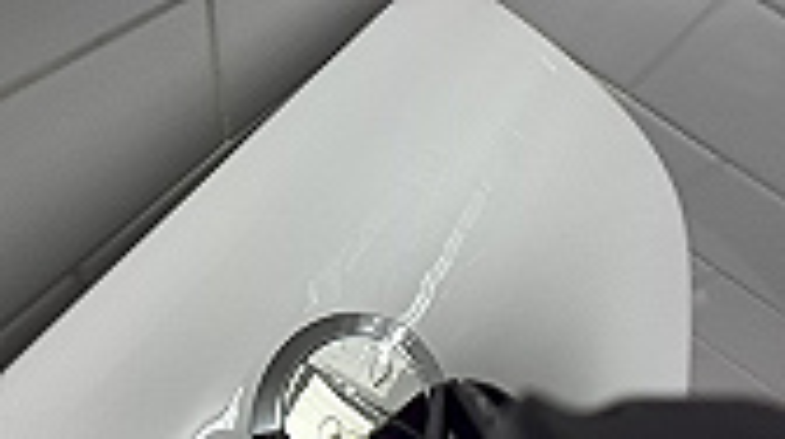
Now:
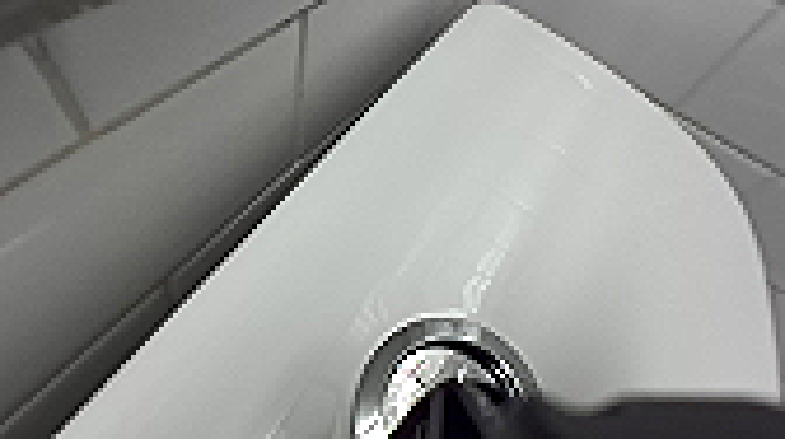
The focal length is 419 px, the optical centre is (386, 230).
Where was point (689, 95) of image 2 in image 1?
[641, 77]
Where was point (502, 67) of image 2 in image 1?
[446, 43]
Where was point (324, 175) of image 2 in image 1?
[243, 161]
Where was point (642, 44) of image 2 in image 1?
[595, 21]
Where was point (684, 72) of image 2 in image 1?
[636, 52]
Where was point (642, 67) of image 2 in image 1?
[595, 46]
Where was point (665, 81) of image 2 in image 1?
[618, 61]
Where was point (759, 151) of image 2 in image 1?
[706, 137]
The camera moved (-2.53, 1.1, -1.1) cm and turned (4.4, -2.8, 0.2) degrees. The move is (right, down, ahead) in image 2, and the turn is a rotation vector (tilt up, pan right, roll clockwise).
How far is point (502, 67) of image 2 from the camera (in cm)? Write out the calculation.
Match in image 1: (446, 43)
Lens distortion: small
Without the rotation = (446, 43) rotated by (-4.4, 2.8, -0.2) degrees = (464, 79)
Disparity in x = 464 - 502 = -38 px
Pixels from centre = 464 - 386 = 78 px
Depth = (focal length · move right - pixels from centre · move ahead) / disparity = (419 · (-2.53) - 78 · (-1.1)) / (-38) = (-1060.07 - (-85.8)) / (-38) = -974.27 / (-38) = 25.6 cm
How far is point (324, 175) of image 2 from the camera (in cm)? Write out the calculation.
Match in image 1: (243, 161)
Lens distortion: small
Without the rotation = (243, 161) rotated by (-4.4, 2.8, -0.2) degrees = (267, 195)
Disparity in x = 267 - 324 = -57 px
Pixels from centre = 267 - 386 = -119 px
Depth = (focal length · move right - pixels from centre · move ahead) / disparity = (419 · (-2.53) - (-119) · (-1.1)) / (-57) = (-1060.07 - 130.9) / (-57) = -1190.97 / (-57) = 20.9 cm
